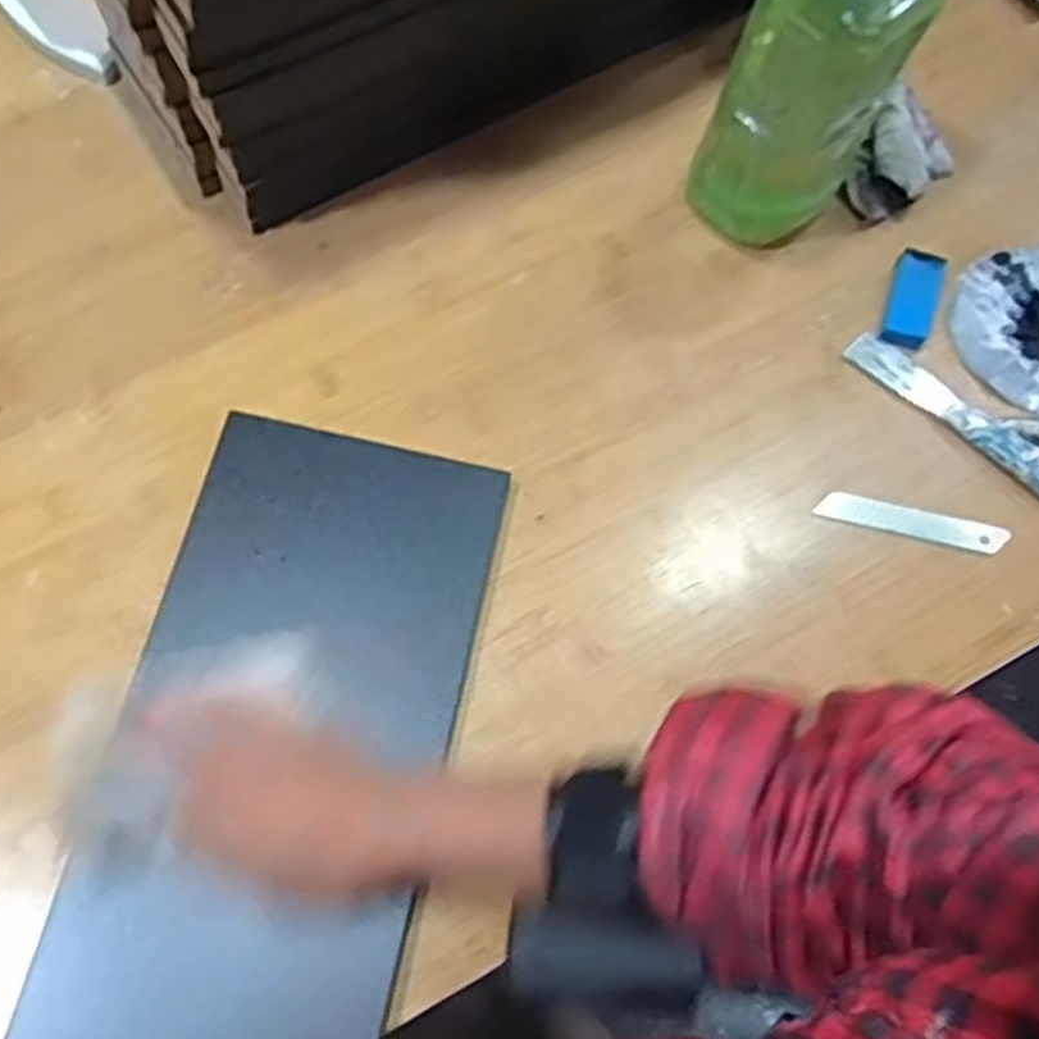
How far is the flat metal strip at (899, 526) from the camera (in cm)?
52.8
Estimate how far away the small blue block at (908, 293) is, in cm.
56.4
